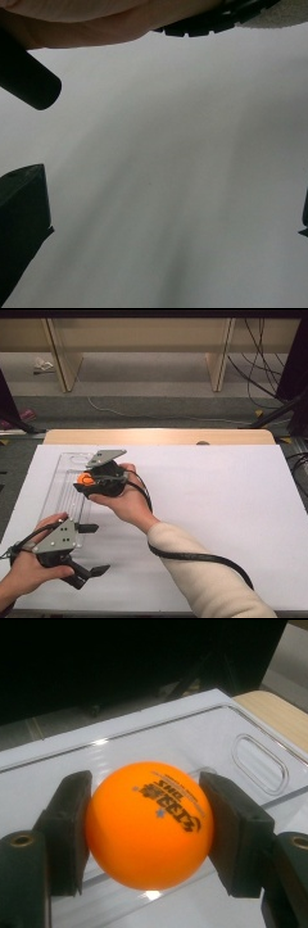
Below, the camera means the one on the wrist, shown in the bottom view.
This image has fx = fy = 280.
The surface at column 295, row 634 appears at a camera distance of 96.6 inches.
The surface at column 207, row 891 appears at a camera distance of 8.1 inches.
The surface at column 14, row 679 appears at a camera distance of 36.2 inches.
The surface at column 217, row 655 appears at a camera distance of 52.6 inches.
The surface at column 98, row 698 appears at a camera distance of 46.7 inches.
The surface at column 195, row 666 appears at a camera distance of 53.7 inches.
